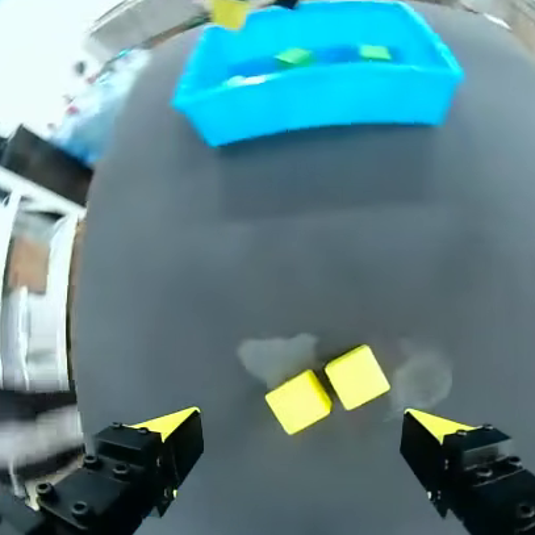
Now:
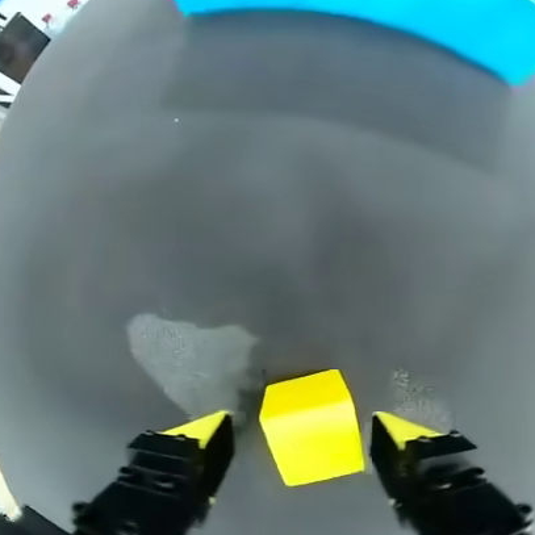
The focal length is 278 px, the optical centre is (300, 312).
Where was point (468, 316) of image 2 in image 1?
[438, 294]
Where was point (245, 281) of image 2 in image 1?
[303, 309]
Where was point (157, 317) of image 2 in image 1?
[257, 340]
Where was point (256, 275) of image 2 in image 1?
[309, 304]
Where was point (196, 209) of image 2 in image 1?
[267, 277]
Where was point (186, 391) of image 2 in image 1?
[280, 380]
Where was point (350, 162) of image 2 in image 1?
[342, 230]
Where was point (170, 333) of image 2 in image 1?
[266, 347]
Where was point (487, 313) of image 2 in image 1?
[451, 289]
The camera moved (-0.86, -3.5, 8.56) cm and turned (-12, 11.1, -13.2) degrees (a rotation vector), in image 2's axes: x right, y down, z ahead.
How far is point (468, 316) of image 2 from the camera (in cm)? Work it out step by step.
In image 1: (438, 294)
Lens distortion: too large to triangulate
Depth ≈ 11.1 cm
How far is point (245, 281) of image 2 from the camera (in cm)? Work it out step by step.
In image 1: (303, 309)
Lens distortion: small
Without the rotation = (303, 309) rotated by (12, -11.1, 13.2) degrees = (256, 244)
Parallax in y = 244 - 281 = -37 px
Pixels from centre = 244 - 312 = -68 px
Depth = (focal length · move down - pixels from centre · move ahead) / parallax = (278 · (-3.5) - (-68) · 8.56) / (-37) = (-973 - (-582.08)) / (-37) = -390.92 / (-37) = 10.6 cm
